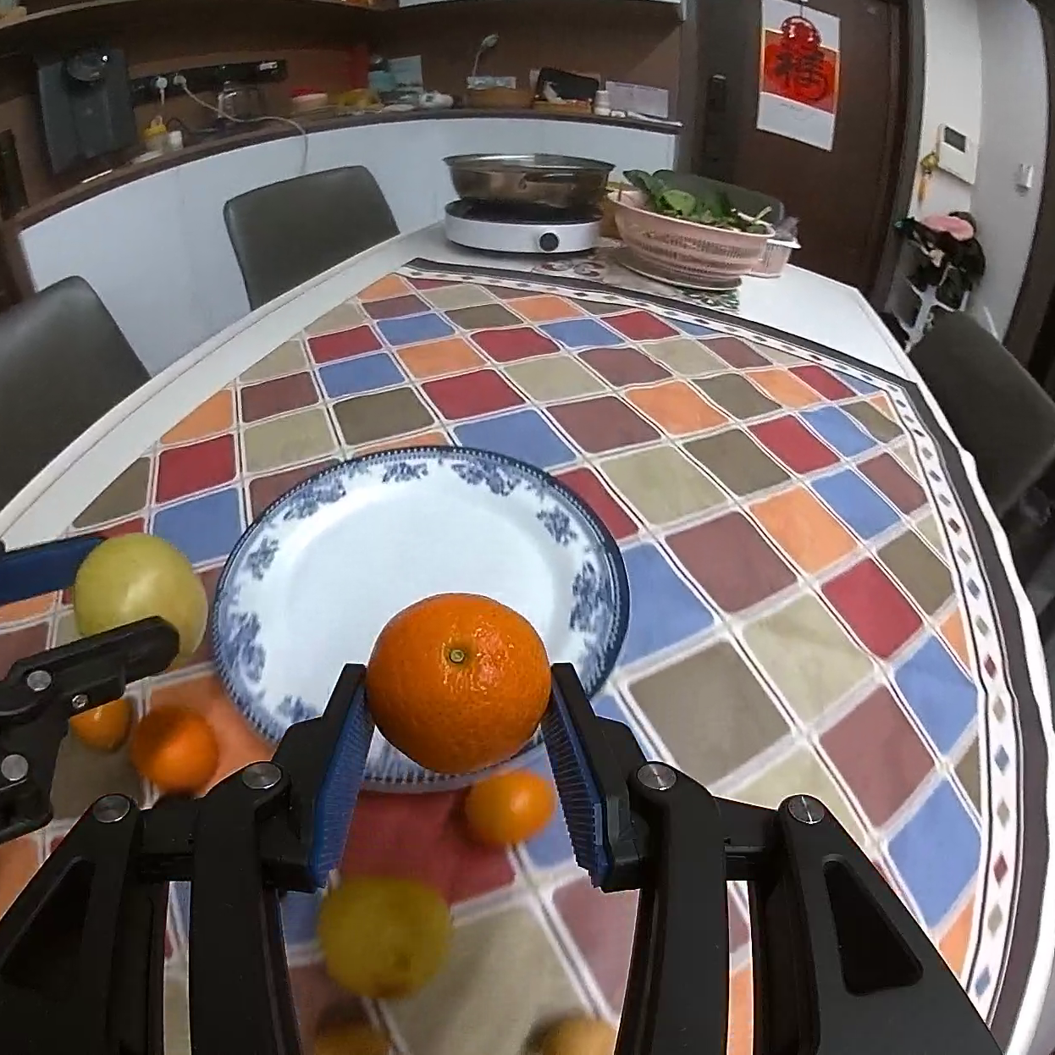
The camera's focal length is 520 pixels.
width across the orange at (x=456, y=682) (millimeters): 38
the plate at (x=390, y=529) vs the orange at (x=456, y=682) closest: orange
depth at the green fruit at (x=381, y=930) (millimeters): 130
